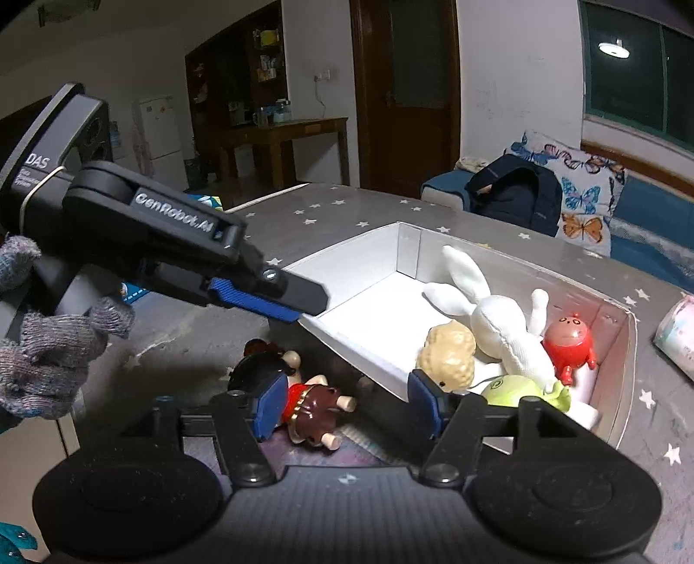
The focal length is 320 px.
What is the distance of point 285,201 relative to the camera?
69.3 centimetres

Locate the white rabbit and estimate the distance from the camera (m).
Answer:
(499, 321), 0.243 m

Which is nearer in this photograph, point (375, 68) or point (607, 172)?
point (607, 172)

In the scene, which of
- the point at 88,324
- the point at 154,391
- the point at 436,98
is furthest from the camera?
the point at 436,98

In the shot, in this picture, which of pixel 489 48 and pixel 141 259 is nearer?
pixel 141 259

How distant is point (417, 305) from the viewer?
0.342 meters

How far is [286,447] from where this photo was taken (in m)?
0.214

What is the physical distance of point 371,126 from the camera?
2.207m

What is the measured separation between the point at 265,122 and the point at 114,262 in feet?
8.896

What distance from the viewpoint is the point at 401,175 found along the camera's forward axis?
2.404m

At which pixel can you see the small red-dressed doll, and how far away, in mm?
(310, 405), 193 mm

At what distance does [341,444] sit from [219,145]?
8.739 feet

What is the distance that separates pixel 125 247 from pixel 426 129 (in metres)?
2.415

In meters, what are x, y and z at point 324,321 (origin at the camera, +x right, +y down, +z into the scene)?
(-0.024, 0.022, 0.327)

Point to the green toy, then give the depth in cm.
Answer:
(522, 388), 17.3 cm

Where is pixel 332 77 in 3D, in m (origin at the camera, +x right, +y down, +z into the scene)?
(-0.123, -1.778, 2.131)

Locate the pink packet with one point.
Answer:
[676,334]

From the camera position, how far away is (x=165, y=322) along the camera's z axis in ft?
1.135

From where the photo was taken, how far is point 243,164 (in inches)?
148.83

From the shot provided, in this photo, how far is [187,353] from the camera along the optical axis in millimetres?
300

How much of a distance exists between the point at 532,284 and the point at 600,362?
0.107 m
